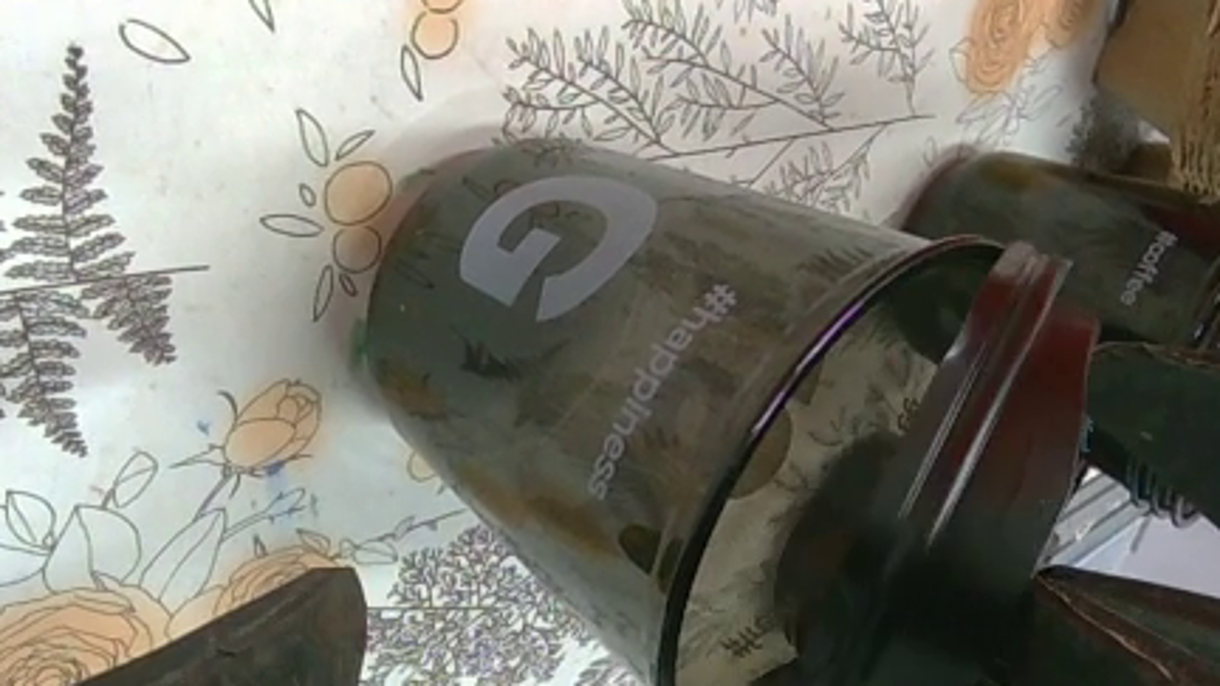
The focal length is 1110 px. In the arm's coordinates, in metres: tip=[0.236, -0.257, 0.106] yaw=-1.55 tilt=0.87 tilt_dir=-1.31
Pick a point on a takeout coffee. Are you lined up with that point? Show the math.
Takeout coffee: pixel (577, 385)
Where the gripper would land if lowered straight down: (685, 598)
Offset right in the picture ≈ 0.008 m (measured parallel to the ground, though from here the point appears left of the landing spot)
Offset up in the picture ≈ 0.018 m
Picture right, in the arm's axes = (cos(yaw), sin(yaw)) = (cos(-1.55), sin(-1.55)) = (0.021, -1.000)
Picture up, in the arm's axes = (-sin(yaw), cos(yaw)) = (1.000, 0.021)
Move = offset right · picture right + offset up · picture up = 0.008 · (0.021, -1.000) + 0.018 · (1.000, 0.021) = (0.018, -0.008) m
Target = tip + move = (0.236, -0.257) + (0.018, -0.008) = (0.254, -0.265) m
Distance to move = √(0.018² + (-0.008)²) = 0.01970 m
Lined up (within 0.02 m)? 0.01970 < 0.02, so yes
